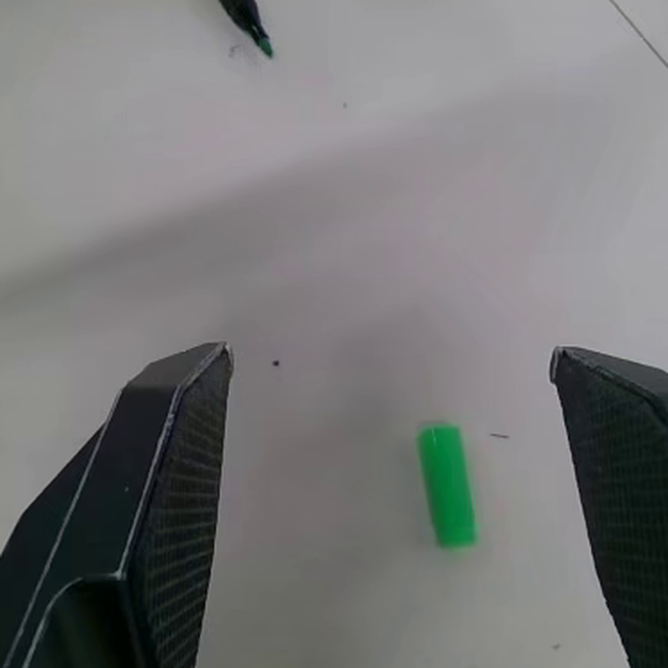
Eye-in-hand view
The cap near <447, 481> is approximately 0.5 inches in width.
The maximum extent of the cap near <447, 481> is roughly 1.2 inches.
